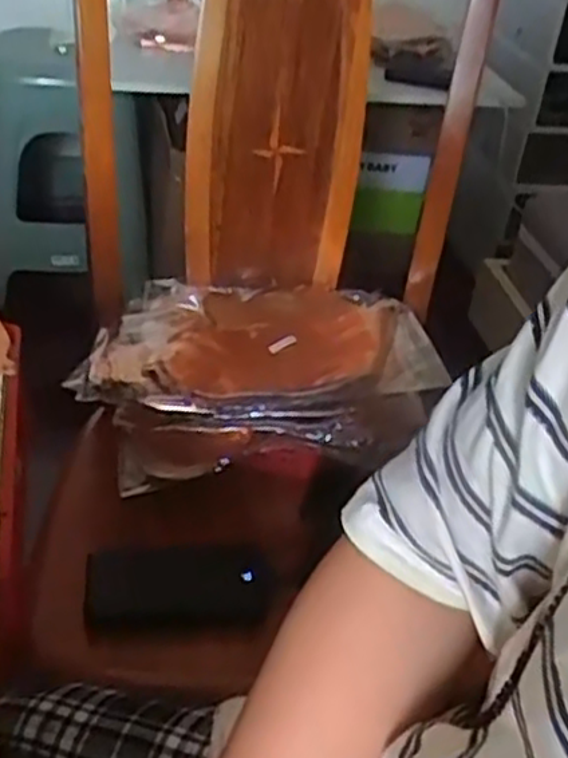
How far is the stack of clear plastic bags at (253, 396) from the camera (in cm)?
91.2
